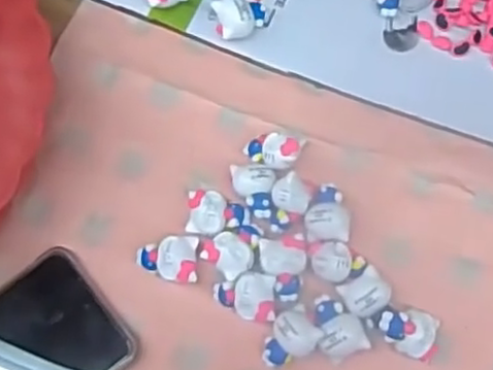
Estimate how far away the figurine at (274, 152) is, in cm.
41.5
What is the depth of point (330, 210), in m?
0.397
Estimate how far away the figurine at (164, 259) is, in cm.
39.9
